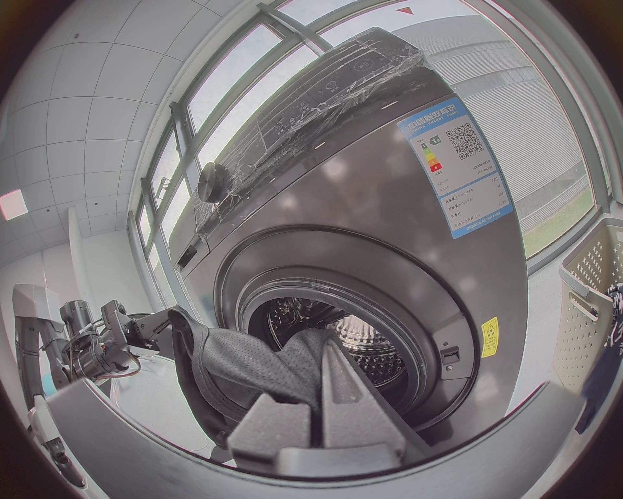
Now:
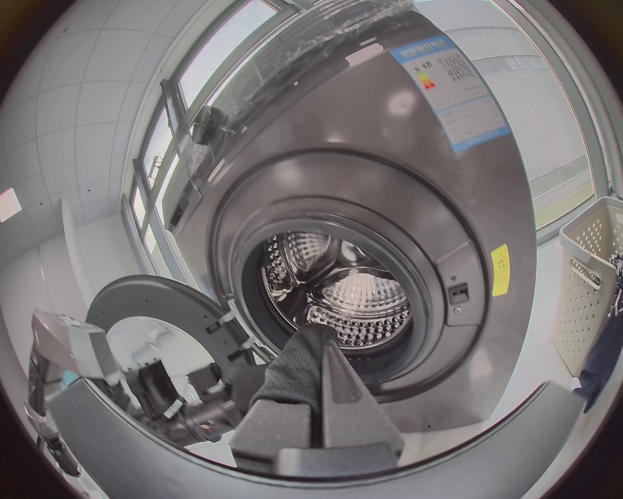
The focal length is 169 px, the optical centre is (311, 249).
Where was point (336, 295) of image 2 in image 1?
[339, 329]
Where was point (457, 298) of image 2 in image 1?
[449, 358]
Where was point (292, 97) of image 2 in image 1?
[295, 172]
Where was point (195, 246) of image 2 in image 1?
[203, 290]
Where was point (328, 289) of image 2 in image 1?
[331, 324]
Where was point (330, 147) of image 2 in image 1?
[333, 228]
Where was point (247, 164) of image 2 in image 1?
[253, 231]
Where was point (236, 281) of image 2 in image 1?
[242, 329]
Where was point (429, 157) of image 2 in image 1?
[428, 243]
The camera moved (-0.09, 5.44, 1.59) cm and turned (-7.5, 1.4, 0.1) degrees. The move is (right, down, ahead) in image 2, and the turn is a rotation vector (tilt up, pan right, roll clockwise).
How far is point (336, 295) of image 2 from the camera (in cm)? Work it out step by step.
In image 1: (339, 329)
Lens distortion: small
Corrected for the turn = (339, 329) rotated by (7.5, -1.4, -0.1) degrees = (334, 303)
Shift in y = 303 - 295 = 8 px, too small to triangulate
Estimated depth ≈ 56.5 cm
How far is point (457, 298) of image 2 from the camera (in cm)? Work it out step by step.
In image 1: (449, 358)
Lens distortion: too large to triangulate
Estimated depth ≈ 14.2 cm
